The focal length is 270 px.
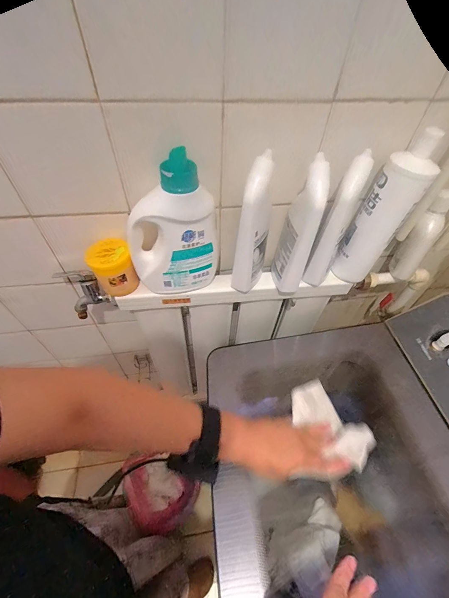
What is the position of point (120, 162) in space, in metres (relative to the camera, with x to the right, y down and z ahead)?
(-0.152, -0.200, 0.407)

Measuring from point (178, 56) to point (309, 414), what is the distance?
2.325 feet

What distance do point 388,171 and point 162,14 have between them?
436mm

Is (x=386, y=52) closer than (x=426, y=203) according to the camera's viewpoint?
Yes

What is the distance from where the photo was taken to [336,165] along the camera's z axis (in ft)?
1.462

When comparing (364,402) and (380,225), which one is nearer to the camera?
(380,225)

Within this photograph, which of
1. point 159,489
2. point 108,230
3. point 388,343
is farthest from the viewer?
point 159,489

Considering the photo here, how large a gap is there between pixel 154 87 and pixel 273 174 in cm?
31.5

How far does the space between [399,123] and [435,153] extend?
107 millimetres

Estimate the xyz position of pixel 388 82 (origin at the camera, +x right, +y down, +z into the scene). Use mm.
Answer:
(222, -292, 372)

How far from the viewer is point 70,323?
698mm

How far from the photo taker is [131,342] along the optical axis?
0.797 meters

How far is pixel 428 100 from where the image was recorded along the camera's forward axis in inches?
15.80

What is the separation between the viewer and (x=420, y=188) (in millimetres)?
418

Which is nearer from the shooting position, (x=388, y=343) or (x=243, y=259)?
(x=243, y=259)

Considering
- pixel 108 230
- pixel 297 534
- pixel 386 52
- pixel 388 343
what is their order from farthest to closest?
1. pixel 388 343
2. pixel 297 534
3. pixel 108 230
4. pixel 386 52

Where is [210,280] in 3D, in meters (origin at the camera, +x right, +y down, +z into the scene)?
(-0.028, -0.036, 0.546)

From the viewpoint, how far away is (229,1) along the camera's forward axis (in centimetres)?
29.4

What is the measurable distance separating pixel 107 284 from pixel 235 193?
27.6cm

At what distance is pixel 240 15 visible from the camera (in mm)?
306

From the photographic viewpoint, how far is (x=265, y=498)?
0.658 meters

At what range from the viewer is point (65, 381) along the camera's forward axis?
0.298 metres

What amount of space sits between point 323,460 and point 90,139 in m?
0.629
